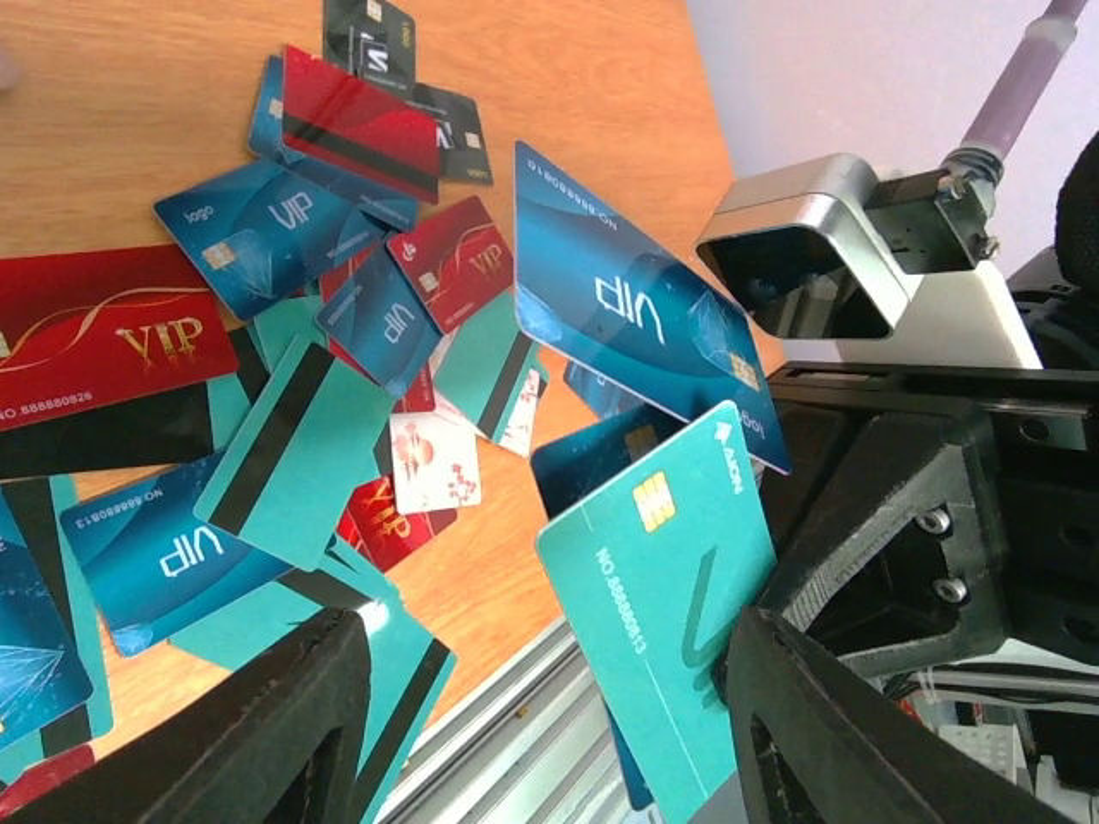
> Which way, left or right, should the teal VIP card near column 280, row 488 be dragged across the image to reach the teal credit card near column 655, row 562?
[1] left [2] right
2
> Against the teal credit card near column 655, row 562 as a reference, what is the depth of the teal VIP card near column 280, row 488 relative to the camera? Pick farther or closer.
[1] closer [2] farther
2
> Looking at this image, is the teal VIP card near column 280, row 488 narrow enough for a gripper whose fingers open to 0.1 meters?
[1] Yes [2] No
1
